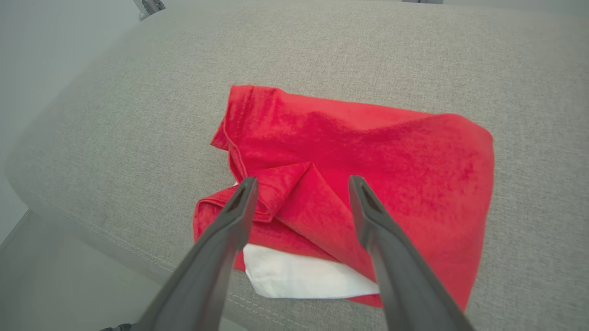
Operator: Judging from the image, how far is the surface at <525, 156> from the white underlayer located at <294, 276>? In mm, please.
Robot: 222 mm.
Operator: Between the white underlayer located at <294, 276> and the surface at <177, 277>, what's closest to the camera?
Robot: The surface at <177, 277>.
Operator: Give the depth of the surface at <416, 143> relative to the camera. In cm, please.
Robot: 16.1 cm.
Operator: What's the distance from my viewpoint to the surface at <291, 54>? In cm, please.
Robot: 30.9 cm.
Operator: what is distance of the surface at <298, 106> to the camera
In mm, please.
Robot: 180 mm.
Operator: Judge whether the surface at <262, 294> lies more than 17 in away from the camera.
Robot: No.
